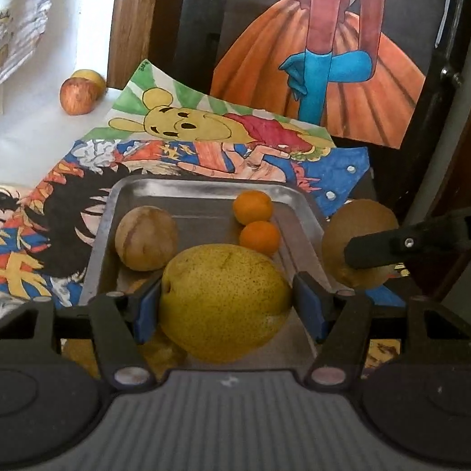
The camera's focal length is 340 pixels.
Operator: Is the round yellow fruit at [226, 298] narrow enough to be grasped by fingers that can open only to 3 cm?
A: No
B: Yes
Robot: A
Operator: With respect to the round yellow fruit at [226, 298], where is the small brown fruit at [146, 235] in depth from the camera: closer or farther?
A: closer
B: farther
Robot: B
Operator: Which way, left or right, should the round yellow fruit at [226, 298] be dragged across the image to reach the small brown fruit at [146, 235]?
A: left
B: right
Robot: A
